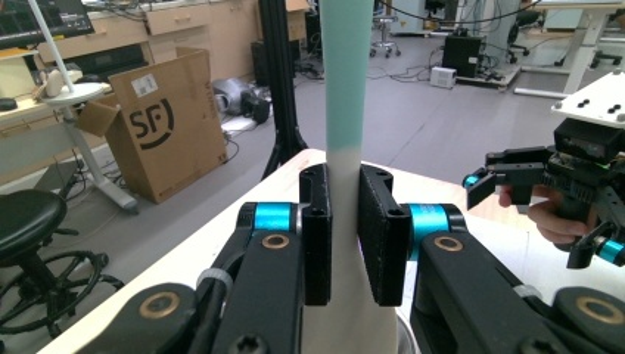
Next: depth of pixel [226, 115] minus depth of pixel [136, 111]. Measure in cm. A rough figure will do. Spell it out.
One hundred twelve centimetres.
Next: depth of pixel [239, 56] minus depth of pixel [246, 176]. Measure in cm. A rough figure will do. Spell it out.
One hundred thirty-six centimetres.
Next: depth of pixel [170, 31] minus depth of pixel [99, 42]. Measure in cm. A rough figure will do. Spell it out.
Thirty-eight centimetres.
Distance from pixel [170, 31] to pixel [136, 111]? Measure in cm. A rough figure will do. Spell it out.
One hundred forty-seven centimetres.
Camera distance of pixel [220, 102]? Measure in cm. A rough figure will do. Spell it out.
Two hundred fifty-two centimetres.
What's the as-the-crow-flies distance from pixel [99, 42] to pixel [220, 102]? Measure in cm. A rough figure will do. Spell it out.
Eighty-nine centimetres.
